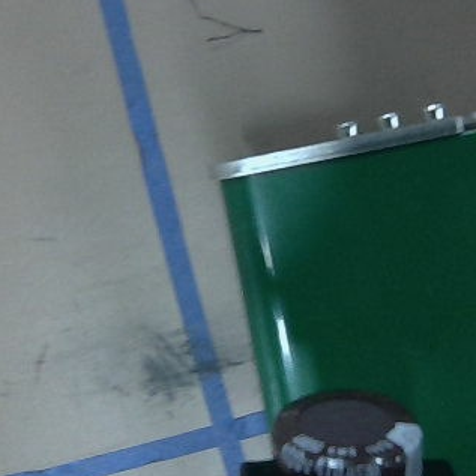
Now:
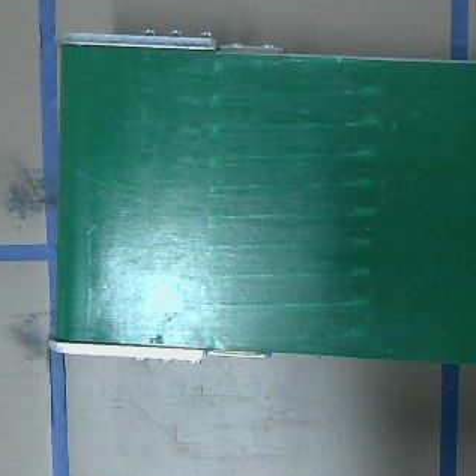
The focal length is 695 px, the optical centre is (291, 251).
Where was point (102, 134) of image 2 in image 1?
[318, 294]
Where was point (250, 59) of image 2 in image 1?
out of view
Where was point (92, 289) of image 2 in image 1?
out of view
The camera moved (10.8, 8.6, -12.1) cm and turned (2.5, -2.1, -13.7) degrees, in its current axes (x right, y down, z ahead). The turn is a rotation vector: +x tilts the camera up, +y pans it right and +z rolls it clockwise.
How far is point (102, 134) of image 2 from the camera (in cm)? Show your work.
Same point in image 1: (318, 294)
Lens distortion: small
Without the rotation = (318, 294) rotated by (-2.5, 2.1, 13.7) degrees = (329, 333)
Parallax in x = 329 - 102 = 227 px
Pixels from centre = 329 - 291 = 38 px
Depth = (focal length · move right - pixels from centre · move ahead) / parallax = (695 · 10.8 - 38 · (-12.1)) / 227 = (7506 - (-459.8)) / 227 = 7965.8 / 227 = 35.1 cm
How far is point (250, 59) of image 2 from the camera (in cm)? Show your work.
Same point in image 1: out of view, so can't triangulate
Depth ≈ 34.4 cm
